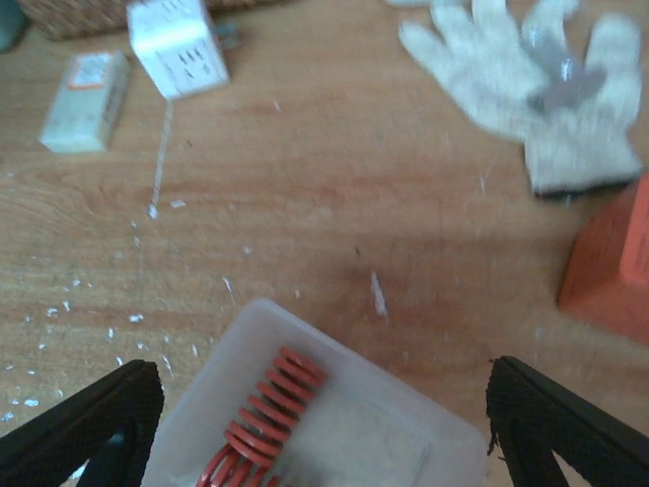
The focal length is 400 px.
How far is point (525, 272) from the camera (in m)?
0.23
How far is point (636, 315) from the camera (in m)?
0.18
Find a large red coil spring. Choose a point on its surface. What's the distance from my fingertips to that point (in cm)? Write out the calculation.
Where the fingertips would meet: pixel (324, 377), depth ≈ 9.6 cm
Large red coil spring: pixel (244, 461), depth ≈ 18.3 cm
Forward = object depth - fingertip depth = 18.3 - 9.6 = 8.7 cm
Right of the fingertips ≈ -3.7 cm
Down from the fingertips ≈ 7.0 cm
Total distance = √(forward² + right² + down²) = √(8.7² + (-3.7)² + 7.0²) = 11.8 cm
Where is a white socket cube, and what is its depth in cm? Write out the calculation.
Pixel: (174, 45)
Edges: (137, 56), (211, 33)
Apparent size = √((211 - 137)² + (56 - 33)²) = 77 px
Real size ≈ 5.8 cm
Distance = focal length × real size / apparent size = 400 × 5.8 / 77 = 30.1 cm
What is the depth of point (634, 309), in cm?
18.2
